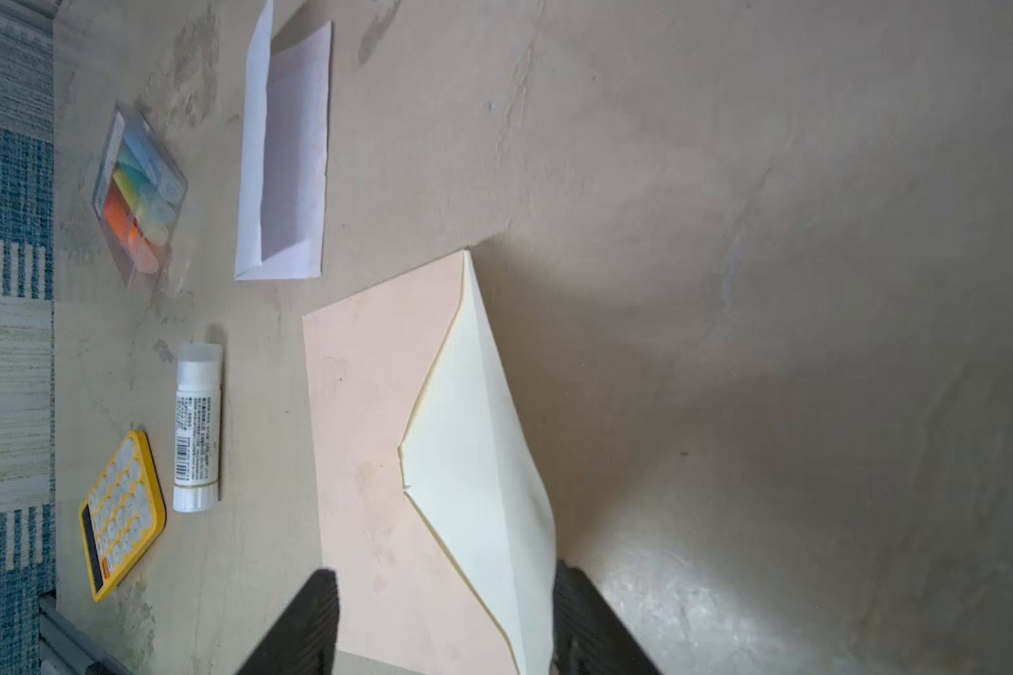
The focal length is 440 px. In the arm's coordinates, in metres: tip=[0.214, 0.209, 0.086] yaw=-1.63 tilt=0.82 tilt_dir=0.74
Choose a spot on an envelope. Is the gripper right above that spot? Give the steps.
Envelope: at (438, 540)
Where the gripper would land: (566, 519)
Offset right in the image ≈ -0.056 m
Offset up in the image ≈ -0.017 m
Image right, in the arm's axes = (cos(yaw), sin(yaw)) = (cos(-1.63), sin(-1.63)) = (-0.059, -0.998)
Image up, in the arm's axes = (-sin(yaw), cos(yaw)) = (0.998, -0.059)
Move = offset right · image right + offset up · image up = -0.056 · (-0.059, -0.998) + (-0.017) · (0.998, -0.059) = (-0.014, 0.057) m
Target = tip + move = (0.214, 0.209) + (-0.014, 0.057) = (0.200, 0.266) m
Length of the move = √((-0.014)² + 0.057²) = 0.059 m
Lined up (within 0.02 m)? 0.059 ≥ 0.02, so no
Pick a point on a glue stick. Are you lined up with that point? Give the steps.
Glue stick: at (197, 408)
Where the gripper would land: (566, 519)
Offset right in the image ≈ -0.231 m
Offset up in the image ≈ 0.028 m
Image right, in the arm's axes = (cos(yaw), sin(yaw)) = (cos(-1.63), sin(-1.63)) = (-0.059, -0.998)
Image up, in the arm's axes = (-sin(yaw), cos(yaw)) = (0.998, -0.059)
Move = offset right · image right + offset up · image up = -0.231 · (-0.059, -0.998) + 0.028 · (0.998, -0.059) = (0.042, 0.229) m
Target = tip + move = (0.214, 0.209) + (0.042, 0.229) = (0.256, 0.438) m
Length of the move = √(0.042² + 0.229²) = 0.233 m
Lined up (within 0.02 m)? 0.233 ≥ 0.02, so no
